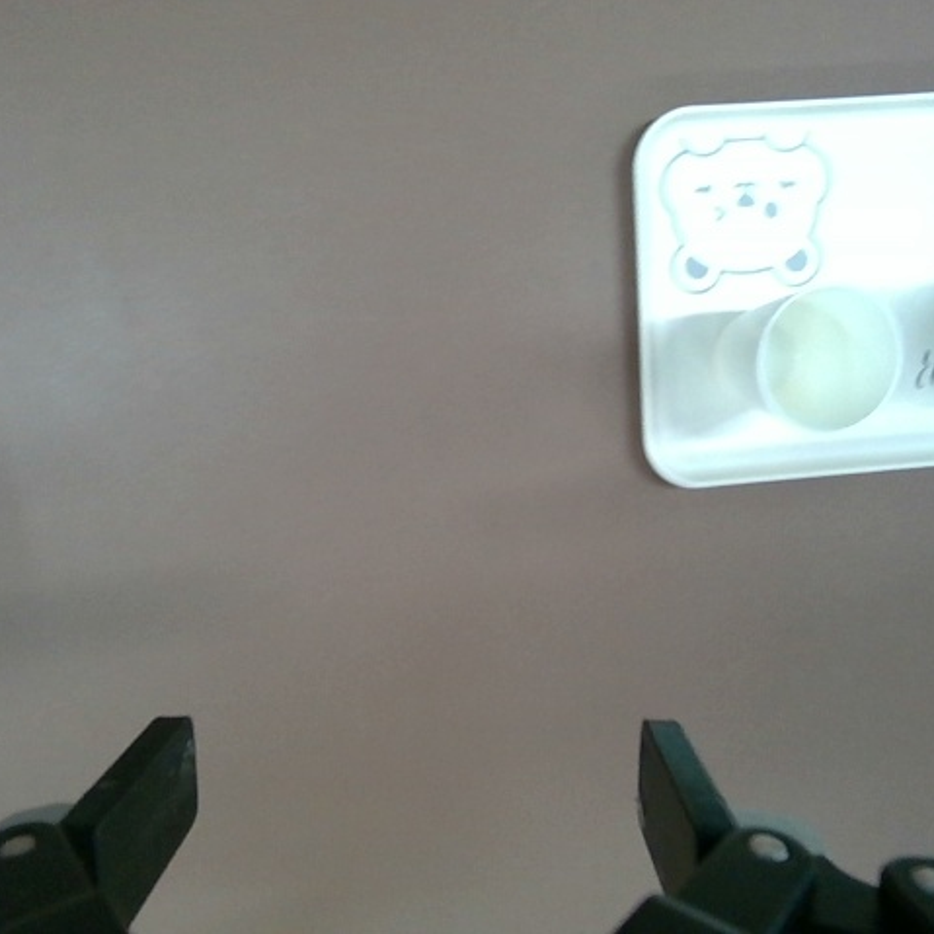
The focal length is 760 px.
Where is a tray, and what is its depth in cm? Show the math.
Pixel: (915, 201)
Edge pixels: (852, 99), (874, 471)
Span in pixels = √((874 - 852)² + (471 - 99)²) = 373 px
Physical span ≈ 22.4 cm
Depth = focal length × physical span / span in pixels = 760 × 22.4 / 373 = 45.6 cm
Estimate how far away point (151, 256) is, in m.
0.433
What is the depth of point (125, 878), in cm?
12.2
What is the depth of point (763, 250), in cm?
45.3
